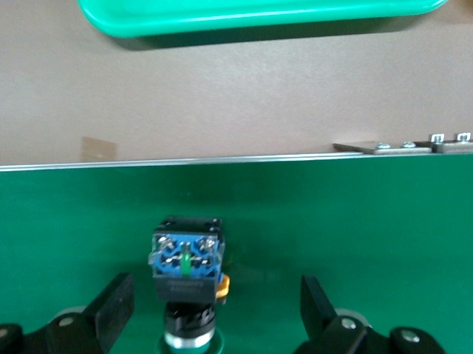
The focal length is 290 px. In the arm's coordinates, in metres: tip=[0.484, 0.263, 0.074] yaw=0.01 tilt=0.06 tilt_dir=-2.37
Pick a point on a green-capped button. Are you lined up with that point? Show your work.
Green-capped button: at (186, 266)
Going straight down, the gripper lands at: (219, 282)
Offset right in the picture: about -0.014 m
Offset up in the picture: about 0.021 m
Picture right, in the arm's axes = (cos(yaw), sin(yaw)) = (cos(0.01), sin(0.01)) = (1.000, 0.010)
Picture up, in the arm's axes = (-sin(yaw), cos(yaw)) = (-0.010, 1.000)
Move = offset right * picture right + offset up * picture up = -0.014 * (1.000, 0.010) + 0.021 * (-0.010, 1.000) = (-0.014, 0.021) m
New position = tip + move = (0.484, 0.263) + (-0.014, 0.021) = (0.470, 0.284) m
Length of the move = sqrt((-0.014)^2 + 0.021^2) = 0.025 m
Lined up (within 0.02 m)? 0.025 >= 0.02, so no
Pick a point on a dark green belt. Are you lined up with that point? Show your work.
Dark green belt: at (355, 236)
Going straight down, the gripper lands at: (219, 282)
Offset right in the picture: about 0.078 m
Offset up in the picture: about 0.025 m
Picture right, in the arm's axes = (cos(yaw), sin(yaw)) = (cos(0.01), sin(0.01)) = (1.000, 0.010)
Picture up, in the arm's axes = (-sin(yaw), cos(yaw)) = (-0.010, 1.000)
Move = offset right * picture right + offset up * picture up = 0.078 * (1.000, 0.010) + 0.025 * (-0.010, 1.000) = (0.078, 0.026) m
New position = tip + move = (0.484, 0.263) + (0.078, 0.026) = (0.562, 0.289) m
Length of the move = sqrt(0.078^2 + 0.026^2) = 0.082 m
Lined up (within 0.02 m)? 0.082 >= 0.02, so no
